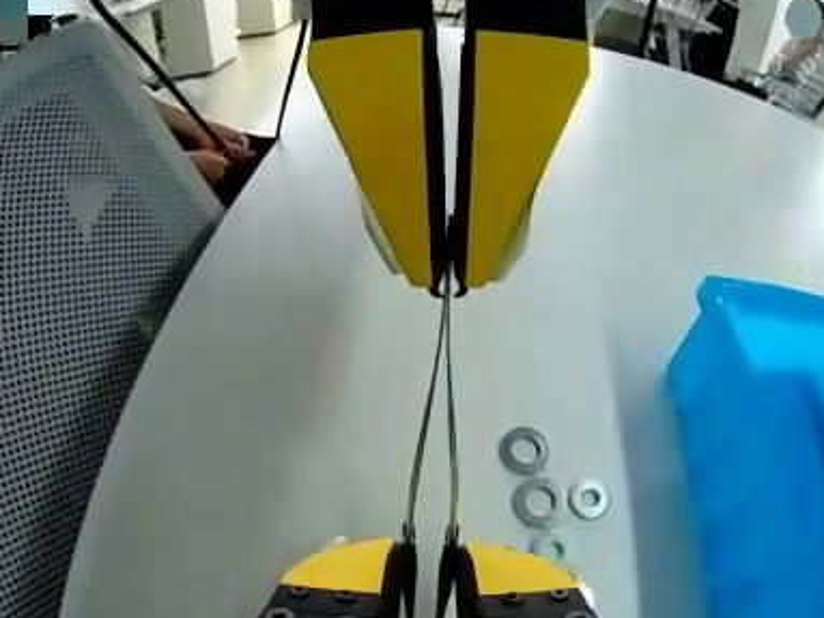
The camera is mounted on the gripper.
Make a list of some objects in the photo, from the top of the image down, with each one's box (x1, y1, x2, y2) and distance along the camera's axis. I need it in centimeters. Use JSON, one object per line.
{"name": "white cabinet", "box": [116, 9, 161, 78], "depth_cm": 219.1}
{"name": "metal washer", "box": [568, 478, 611, 521], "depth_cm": 15.5}
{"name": "metal washer", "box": [529, 532, 570, 566], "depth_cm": 14.3}

